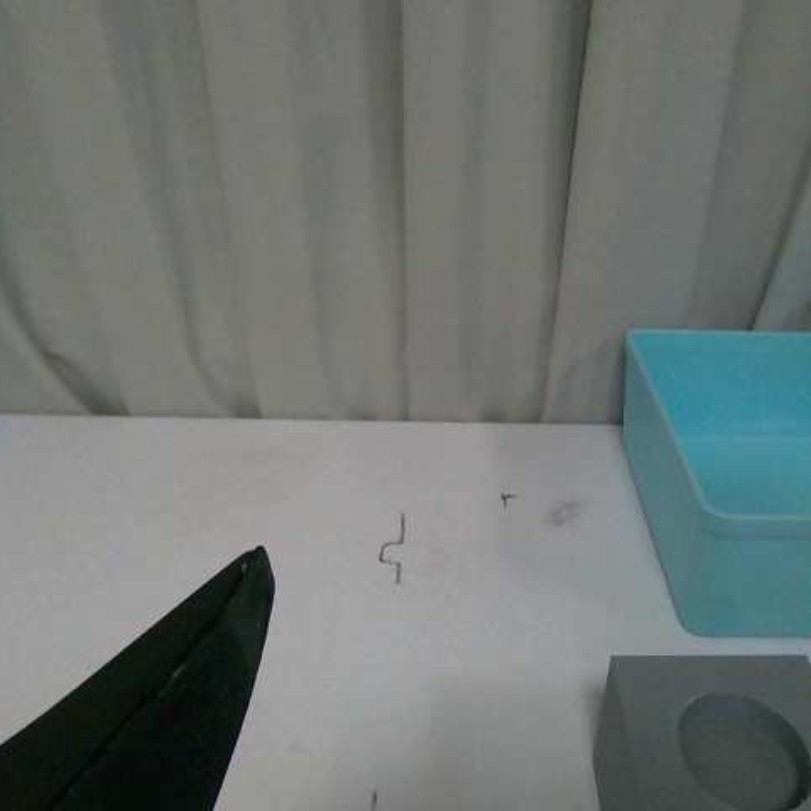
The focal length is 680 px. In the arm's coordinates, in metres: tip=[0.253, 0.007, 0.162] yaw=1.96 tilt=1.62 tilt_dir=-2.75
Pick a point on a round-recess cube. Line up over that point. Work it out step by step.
Round-recess cube: at (727, 744)
Spot straight below the gripper: below the image
Error right in the image ~ 0.105 m
Error up in the image ~ 0.103 m
Image right, in the arm's axes = (cos(yaw), sin(yaw)) = (cos(1.96), sin(1.96)) = (-0.379, 0.925)
Image up, in the arm's axes = (-sin(yaw), cos(yaw)) = (-0.925, -0.379)
Move = error right * image right + error up * image up = 0.105 * (-0.379, 0.925) + 0.103 * (-0.925, -0.379) = (-0.135, 0.058) m
Goal = tip + move = (0.253, 0.007) + (-0.135, 0.058) = (0.118, 0.065) m
Length of the move = sqrt((-0.135)**2 + 0.058**2) = 0.147 m
Lined up to begin with (within 0.02 m)? 0.147 >= 0.02, so no
